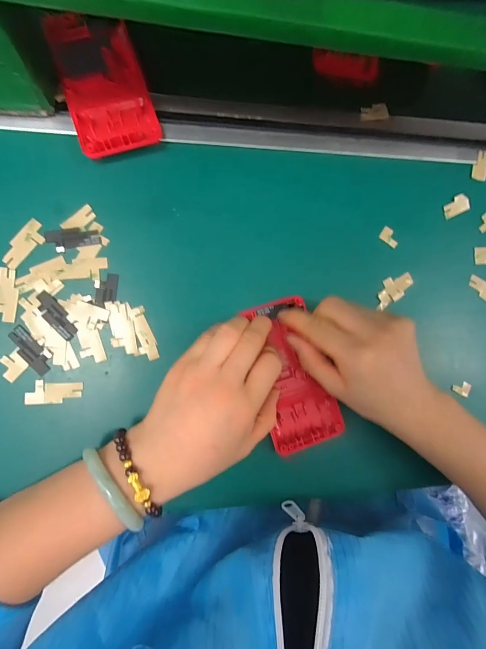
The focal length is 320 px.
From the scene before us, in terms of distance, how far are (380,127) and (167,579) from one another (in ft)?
1.364

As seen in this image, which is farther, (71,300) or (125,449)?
(71,300)

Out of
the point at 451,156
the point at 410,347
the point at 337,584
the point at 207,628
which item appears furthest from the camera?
the point at 451,156

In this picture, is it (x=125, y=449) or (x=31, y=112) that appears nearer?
(x=125, y=449)

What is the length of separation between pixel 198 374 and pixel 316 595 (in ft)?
0.444

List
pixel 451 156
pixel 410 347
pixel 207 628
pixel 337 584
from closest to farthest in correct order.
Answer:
pixel 337 584
pixel 207 628
pixel 410 347
pixel 451 156

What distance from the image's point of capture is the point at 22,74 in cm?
21.4

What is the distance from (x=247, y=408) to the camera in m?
0.215

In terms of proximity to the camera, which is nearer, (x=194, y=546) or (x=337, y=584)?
(x=337, y=584)

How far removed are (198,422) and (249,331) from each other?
7.1cm

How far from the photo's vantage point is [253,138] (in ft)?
0.935

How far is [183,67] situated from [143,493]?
465 mm

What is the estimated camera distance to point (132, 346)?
25.8 cm

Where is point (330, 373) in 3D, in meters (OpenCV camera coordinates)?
(0.067, 0.037, 0.247)

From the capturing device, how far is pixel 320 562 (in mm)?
178

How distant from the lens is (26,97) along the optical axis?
0.232 m

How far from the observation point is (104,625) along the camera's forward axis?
0.201 metres

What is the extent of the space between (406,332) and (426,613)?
0.174 meters

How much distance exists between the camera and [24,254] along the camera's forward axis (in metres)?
0.251

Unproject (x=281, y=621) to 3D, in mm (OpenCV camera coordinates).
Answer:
(19, 143, 155)

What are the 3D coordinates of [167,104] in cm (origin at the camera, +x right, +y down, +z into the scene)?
(-6.3, -18.1, 26.7)

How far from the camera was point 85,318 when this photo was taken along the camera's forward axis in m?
0.254

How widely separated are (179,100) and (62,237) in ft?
0.490
